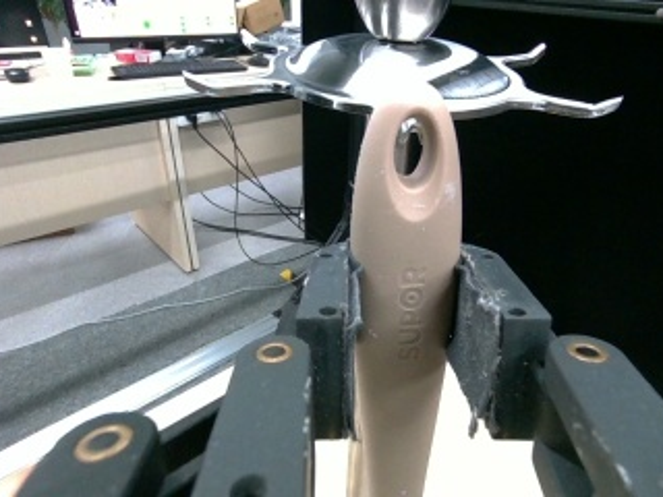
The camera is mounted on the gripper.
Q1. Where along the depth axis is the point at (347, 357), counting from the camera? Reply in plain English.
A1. The depth of the point at (347, 357) is 0.078 m.

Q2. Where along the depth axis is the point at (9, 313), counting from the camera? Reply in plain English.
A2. The depth of the point at (9, 313) is 1.638 m.

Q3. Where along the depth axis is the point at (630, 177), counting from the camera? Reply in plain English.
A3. The depth of the point at (630, 177) is 0.973 m.

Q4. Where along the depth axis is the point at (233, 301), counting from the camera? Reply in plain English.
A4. The depth of the point at (233, 301) is 1.719 m.

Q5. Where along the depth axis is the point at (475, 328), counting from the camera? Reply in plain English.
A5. The depth of the point at (475, 328) is 0.085 m.

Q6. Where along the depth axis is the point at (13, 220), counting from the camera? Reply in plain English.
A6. The depth of the point at (13, 220) is 1.410 m.

